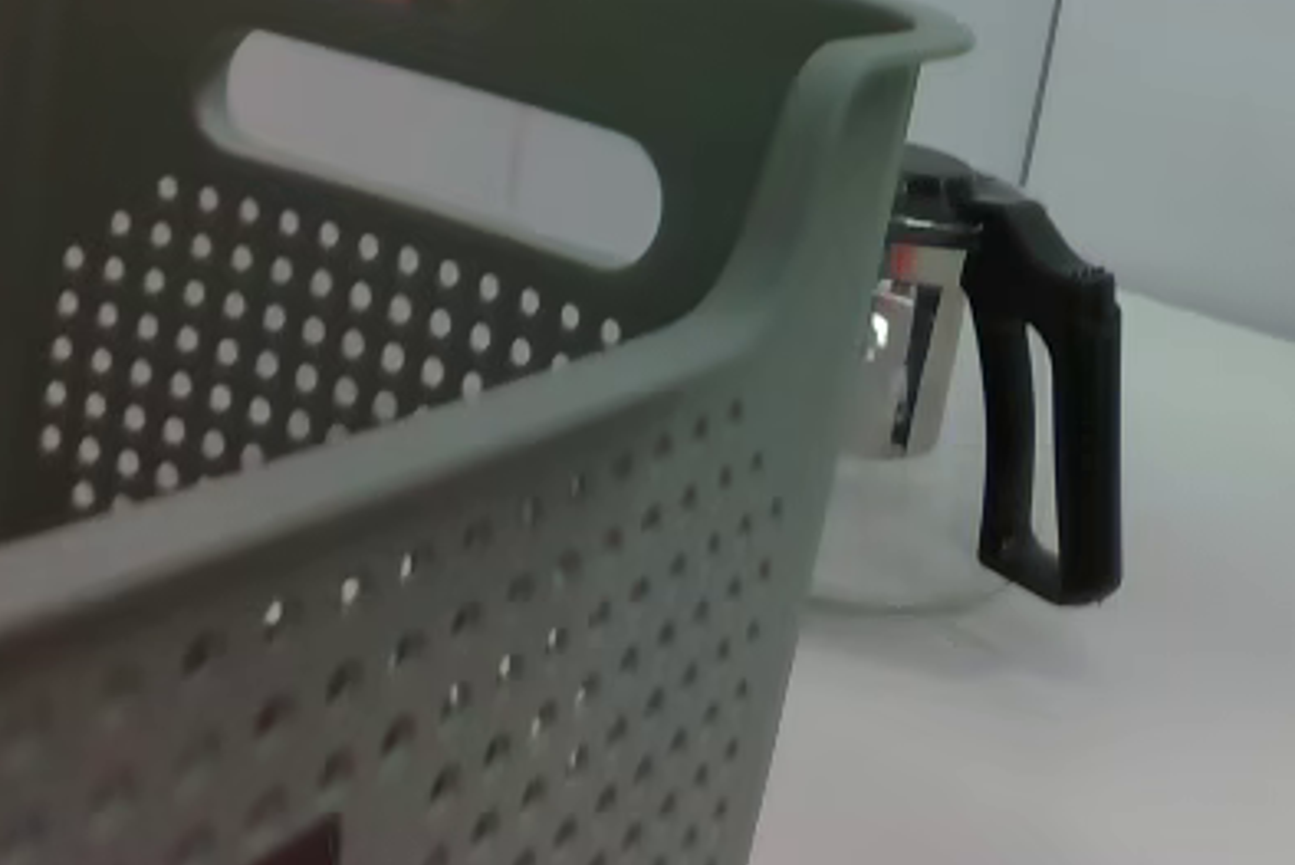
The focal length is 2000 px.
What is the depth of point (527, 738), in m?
0.249
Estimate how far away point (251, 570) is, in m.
0.189
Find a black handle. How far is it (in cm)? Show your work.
Position in the image: (1027, 277)
Edges: (1041, 205), (1041, 596)
Size in the image = 596 - 205 = 391 px
True size ~ 10.6 cm
Distance from the camera = focal length * true size / size in the image = 2000 * 10.6 / 391 = 54.2 cm
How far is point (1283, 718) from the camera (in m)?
0.542
